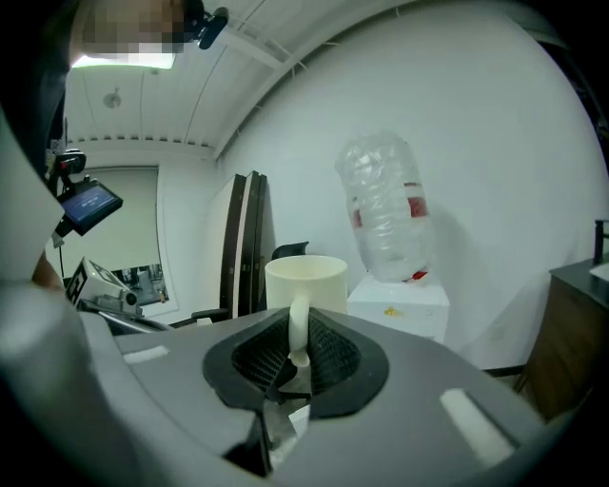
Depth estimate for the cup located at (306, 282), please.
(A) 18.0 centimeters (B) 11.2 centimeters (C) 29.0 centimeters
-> B
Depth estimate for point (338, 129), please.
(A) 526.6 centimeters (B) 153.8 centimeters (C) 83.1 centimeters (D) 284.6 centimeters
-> C
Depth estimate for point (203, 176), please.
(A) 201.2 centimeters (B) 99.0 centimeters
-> A
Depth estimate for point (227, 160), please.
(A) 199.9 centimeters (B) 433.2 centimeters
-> A
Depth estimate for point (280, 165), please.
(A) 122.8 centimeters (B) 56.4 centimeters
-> A
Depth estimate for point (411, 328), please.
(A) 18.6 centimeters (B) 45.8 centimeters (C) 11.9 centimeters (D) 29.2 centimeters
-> D
